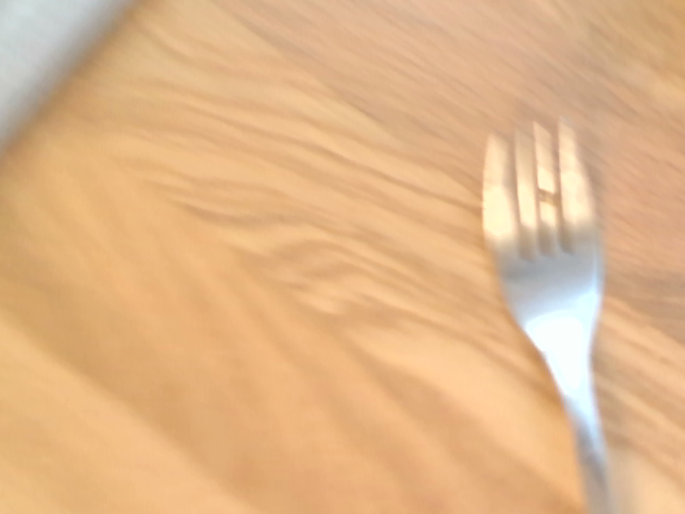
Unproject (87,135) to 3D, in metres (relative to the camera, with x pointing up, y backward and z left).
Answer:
(0.033, -0.262, 0.069)

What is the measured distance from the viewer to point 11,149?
0.26m

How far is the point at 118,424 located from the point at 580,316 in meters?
0.12

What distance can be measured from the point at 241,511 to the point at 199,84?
115mm

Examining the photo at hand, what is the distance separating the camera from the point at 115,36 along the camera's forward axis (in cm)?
26.6

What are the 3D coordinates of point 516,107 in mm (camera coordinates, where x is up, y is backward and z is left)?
(40, -253, -47)

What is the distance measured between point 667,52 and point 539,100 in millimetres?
36

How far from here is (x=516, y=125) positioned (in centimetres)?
25.2

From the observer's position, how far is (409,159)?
0.25 m

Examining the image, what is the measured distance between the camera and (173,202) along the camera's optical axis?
0.26 metres

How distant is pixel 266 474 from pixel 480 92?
117 mm

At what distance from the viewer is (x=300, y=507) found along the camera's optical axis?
24.6 cm

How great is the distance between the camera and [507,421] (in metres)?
0.24

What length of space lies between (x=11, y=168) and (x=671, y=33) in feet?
0.60

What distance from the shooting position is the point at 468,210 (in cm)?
25.0

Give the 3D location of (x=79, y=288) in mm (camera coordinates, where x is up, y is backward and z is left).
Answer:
(-8, -256, 69)

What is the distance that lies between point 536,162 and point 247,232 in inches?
3.14

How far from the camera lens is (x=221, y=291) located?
25.3cm
